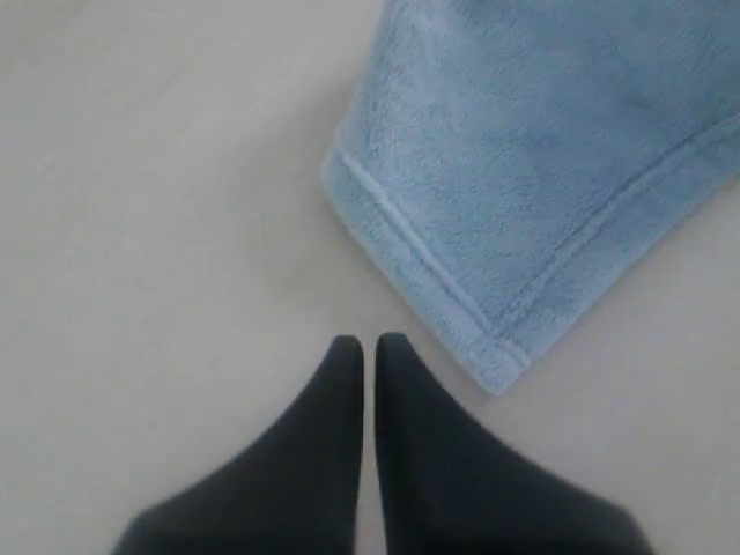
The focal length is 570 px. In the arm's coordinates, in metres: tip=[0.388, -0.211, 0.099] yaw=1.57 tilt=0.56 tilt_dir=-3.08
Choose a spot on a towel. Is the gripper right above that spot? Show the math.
Towel: at (525, 141)
Spot straight below the gripper: (383, 387)
Offset right in the picture ≈ 0.061 m
Offset up in the picture ≈ 0.102 m
Picture right, in the arm's axes = (cos(yaw), sin(yaw)) = (cos(1.57), sin(1.57)) = (0.001, 1.000)
Picture up, in the arm's axes = (-sin(yaw), cos(yaw)) = (-1.000, 0.001)
Move = offset right * picture right + offset up * picture up = 0.061 * (0.001, 1.000) + 0.102 * (-1.000, 0.001) = (-0.102, 0.061) m
New position = tip + move = (0.388, -0.211) + (-0.102, 0.061) = (0.286, -0.150) m
Distance to move = sqrt((-0.102)^2 + 0.061^2) = 0.119 m
Lined up (within 0.02 m)? 0.119 >= 0.02, so no
